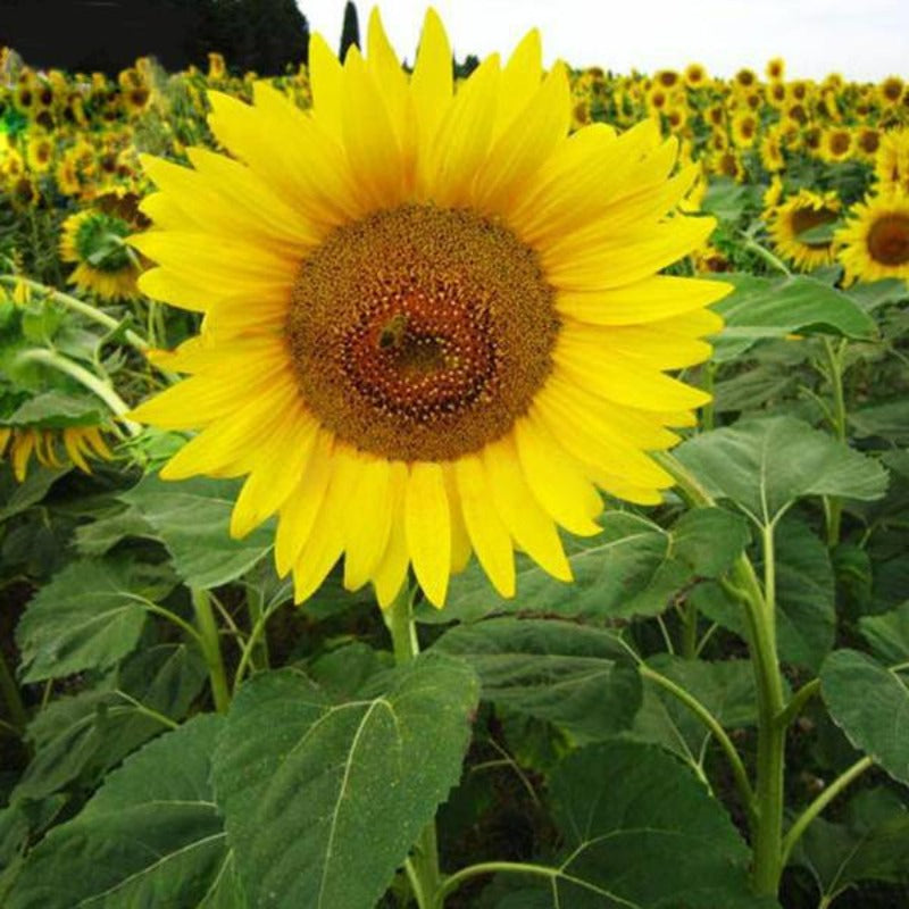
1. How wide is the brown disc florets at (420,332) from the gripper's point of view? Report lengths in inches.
I'd estimate 4.4 inches.
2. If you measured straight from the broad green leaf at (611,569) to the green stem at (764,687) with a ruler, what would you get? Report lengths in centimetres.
13.2 centimetres or so.
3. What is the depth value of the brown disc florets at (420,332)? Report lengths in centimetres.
The brown disc florets at (420,332) sits about 79.3 centimetres away.
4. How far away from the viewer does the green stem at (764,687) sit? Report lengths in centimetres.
Its depth is about 89.6 centimetres.
